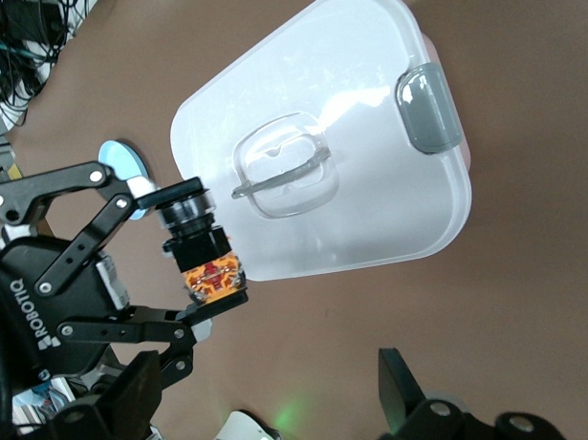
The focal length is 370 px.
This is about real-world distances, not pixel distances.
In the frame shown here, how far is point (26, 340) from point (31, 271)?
0.131 ft

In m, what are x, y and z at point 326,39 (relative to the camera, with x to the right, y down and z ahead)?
(0.027, -0.150, 0.306)

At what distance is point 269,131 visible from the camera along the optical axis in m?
0.382

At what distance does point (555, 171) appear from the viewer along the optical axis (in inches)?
14.67

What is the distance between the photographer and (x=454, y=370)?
51.9cm

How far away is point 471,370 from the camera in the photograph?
1.650 feet

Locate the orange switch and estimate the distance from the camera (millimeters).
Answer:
(206, 257), 218 millimeters

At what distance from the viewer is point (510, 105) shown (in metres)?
0.376

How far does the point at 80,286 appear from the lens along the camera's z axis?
210mm

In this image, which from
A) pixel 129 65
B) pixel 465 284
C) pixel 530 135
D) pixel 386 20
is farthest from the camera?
pixel 129 65

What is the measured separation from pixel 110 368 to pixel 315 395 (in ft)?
1.856

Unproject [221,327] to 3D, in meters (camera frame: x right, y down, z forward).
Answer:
(-0.165, 0.245, 0.836)

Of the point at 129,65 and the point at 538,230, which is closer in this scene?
the point at 538,230

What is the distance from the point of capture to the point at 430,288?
1.637 feet

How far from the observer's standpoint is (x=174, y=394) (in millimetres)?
1123

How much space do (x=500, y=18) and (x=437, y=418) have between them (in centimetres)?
39.4

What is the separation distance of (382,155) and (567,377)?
365 millimetres

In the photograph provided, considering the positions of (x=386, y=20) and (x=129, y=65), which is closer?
(x=386, y=20)
